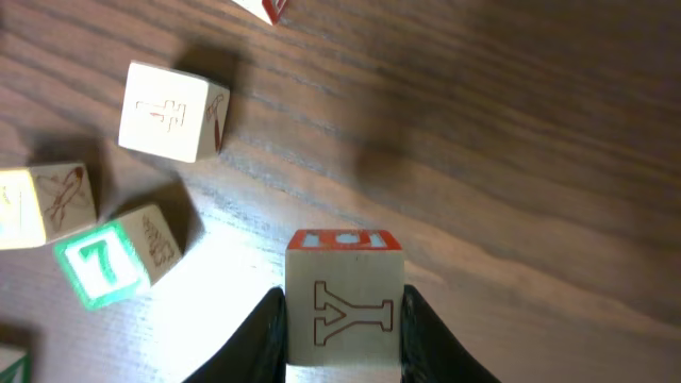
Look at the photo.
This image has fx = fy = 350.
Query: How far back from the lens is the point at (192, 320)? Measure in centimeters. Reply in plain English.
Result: The z-distance from the camera to the point at (192, 320) is 17.2 cm.
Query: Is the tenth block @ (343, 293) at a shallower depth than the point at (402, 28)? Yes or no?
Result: Yes.
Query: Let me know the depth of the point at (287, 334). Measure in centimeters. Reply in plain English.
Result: From where the picture was taken, the point at (287, 334) is about 8.6 cm away.
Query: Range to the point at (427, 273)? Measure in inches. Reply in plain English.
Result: The camera sees the point at (427, 273) at a depth of 6.7 in.
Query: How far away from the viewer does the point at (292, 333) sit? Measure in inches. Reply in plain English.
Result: The point at (292, 333) sits 3.4 in from the camera.
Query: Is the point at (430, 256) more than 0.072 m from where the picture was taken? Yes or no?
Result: Yes.
